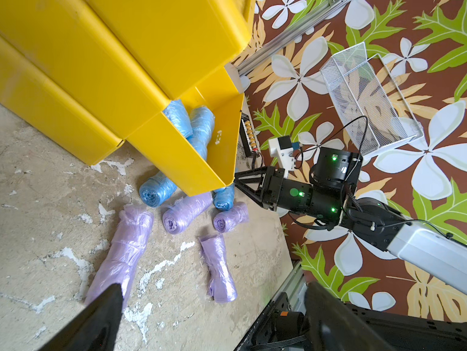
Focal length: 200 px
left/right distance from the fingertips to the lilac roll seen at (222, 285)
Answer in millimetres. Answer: 9 millimetres right
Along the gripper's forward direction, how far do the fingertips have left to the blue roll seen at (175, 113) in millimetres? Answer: 170 millimetres
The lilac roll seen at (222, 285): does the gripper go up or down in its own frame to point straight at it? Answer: down
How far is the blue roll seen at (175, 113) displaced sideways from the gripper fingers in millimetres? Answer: 46 millimetres left
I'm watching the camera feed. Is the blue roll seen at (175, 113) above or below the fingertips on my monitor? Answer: above
